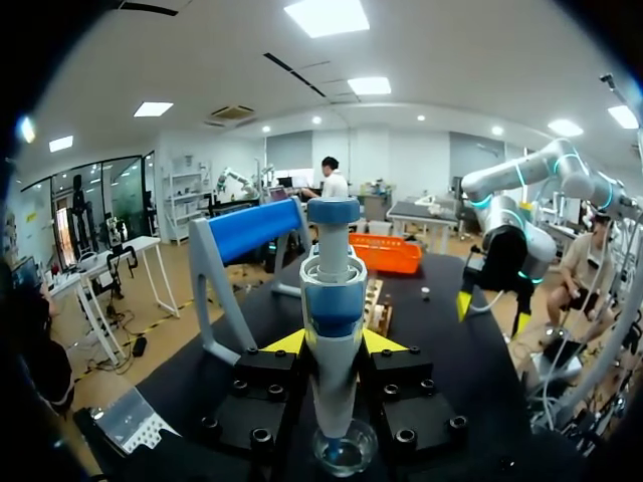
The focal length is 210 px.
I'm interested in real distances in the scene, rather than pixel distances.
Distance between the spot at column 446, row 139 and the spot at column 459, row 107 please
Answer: A string stretched from the spot at column 446, row 139 to the spot at column 459, row 107 would measure 5.5 feet.
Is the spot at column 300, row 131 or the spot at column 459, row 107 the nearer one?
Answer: Between the spot at column 300, row 131 and the spot at column 459, row 107, the one that comes first in depth is the spot at column 459, row 107.
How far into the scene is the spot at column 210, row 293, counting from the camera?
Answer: Seen from the camera, the spot at column 210, row 293 lies at a depth of 6.5 feet.
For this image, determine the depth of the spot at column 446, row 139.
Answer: From the lens, the spot at column 446, row 139 is about 14.1 feet away.
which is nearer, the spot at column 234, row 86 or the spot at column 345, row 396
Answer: Out of the spot at column 234, row 86 and the spot at column 345, row 396, closest to the camera is the spot at column 345, row 396.
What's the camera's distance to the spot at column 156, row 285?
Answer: The spot at column 156, row 285 lies at roughly 6.7 feet from the camera.
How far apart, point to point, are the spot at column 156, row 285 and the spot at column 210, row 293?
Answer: distance from the spot at column 156, row 285 to the spot at column 210, row 293 is roughly 3.2 feet
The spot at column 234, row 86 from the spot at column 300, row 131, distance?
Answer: The distance from the spot at column 234, row 86 to the spot at column 300, row 131 is 11.5 feet.
